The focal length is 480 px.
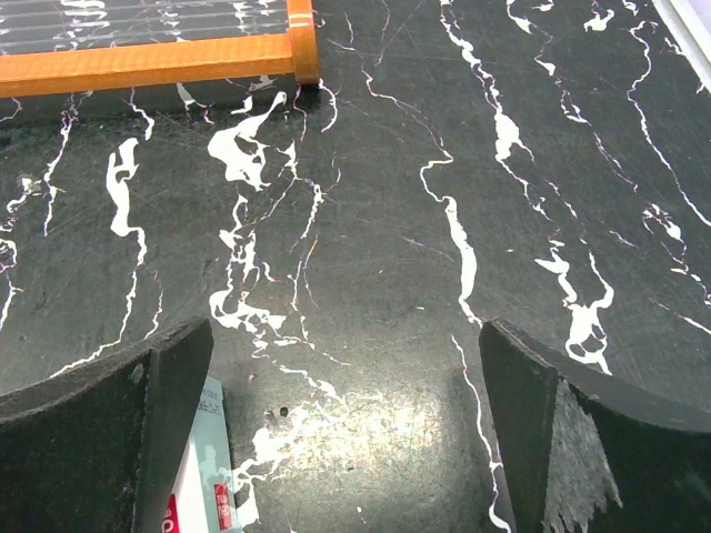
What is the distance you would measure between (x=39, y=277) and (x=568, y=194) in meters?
0.228

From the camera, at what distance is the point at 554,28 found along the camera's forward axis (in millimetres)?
263

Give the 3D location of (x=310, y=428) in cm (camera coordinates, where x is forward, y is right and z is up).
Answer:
(17.1, -1.6, -5.7)

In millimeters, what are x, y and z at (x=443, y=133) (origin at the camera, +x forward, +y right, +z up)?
(229, 42, 63)

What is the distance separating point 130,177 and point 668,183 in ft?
0.805

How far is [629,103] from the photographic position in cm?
23.8

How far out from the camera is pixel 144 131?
23.0 centimetres

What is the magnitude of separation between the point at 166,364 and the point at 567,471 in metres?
0.091

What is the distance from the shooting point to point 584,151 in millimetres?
225

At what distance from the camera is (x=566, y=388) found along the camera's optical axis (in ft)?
0.284

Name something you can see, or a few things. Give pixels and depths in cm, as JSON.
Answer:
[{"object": "white box", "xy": [201, 468], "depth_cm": 13.8}]

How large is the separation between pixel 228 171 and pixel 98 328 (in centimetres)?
8.5

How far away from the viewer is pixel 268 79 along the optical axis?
0.245m

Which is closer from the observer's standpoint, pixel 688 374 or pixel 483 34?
pixel 688 374

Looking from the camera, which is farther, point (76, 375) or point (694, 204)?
point (694, 204)

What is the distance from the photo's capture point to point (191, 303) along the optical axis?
0.192 m

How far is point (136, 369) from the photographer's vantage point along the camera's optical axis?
10.2 cm

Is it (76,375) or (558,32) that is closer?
(76,375)
